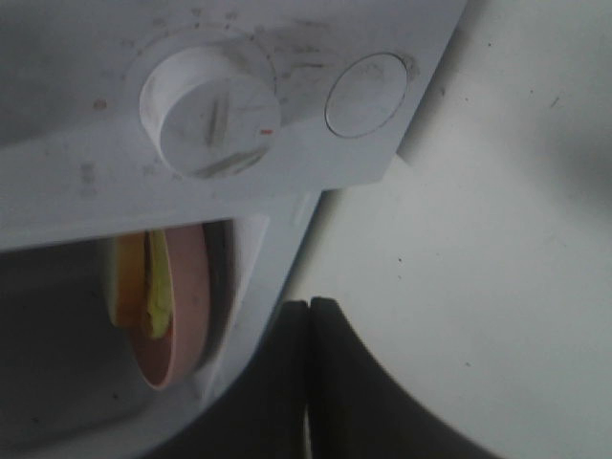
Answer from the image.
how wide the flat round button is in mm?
35 mm

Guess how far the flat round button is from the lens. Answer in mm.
176 mm

